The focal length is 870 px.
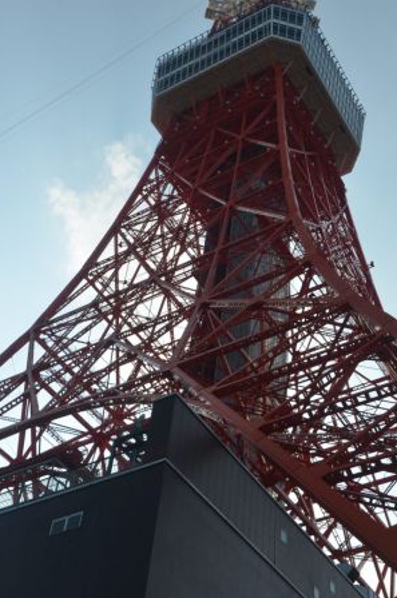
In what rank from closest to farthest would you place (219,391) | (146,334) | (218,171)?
(219,391) → (146,334) → (218,171)

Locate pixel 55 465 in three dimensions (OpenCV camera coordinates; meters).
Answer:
(-3.70, 4.31, 22.89)

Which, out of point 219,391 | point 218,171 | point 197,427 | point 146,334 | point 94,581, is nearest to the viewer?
point 94,581

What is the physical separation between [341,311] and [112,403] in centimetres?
637

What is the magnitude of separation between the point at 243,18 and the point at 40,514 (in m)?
25.9

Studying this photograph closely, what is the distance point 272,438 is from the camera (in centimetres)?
1894

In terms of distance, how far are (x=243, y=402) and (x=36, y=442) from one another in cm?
589

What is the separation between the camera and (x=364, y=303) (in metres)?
21.6

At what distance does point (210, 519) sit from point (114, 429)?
290 inches

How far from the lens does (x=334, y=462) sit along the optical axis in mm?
17975

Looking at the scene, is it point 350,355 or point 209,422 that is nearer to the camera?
point 350,355

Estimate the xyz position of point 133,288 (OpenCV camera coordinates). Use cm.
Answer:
(-223, -35, 2986)

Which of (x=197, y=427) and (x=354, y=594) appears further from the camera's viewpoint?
(x=354, y=594)

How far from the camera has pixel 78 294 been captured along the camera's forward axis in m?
30.8

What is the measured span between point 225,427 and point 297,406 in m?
3.35

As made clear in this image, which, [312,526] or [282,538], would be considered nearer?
[282,538]

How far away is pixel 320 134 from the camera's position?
36.1m

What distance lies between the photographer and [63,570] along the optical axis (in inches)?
612

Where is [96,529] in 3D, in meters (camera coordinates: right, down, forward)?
(-1.83, 4.16, 15.91)

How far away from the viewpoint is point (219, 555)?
645 inches

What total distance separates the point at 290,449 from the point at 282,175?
12.3 m

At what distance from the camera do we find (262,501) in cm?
1882

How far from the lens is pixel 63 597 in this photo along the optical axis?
15.1m
